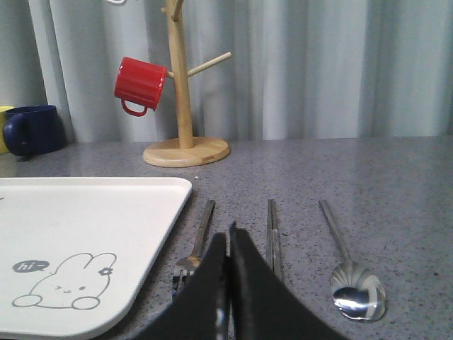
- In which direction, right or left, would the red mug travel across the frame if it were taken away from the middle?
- left
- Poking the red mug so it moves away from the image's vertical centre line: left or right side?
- right
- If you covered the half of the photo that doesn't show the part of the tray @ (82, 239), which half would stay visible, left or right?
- left
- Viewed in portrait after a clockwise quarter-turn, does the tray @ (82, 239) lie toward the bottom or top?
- top
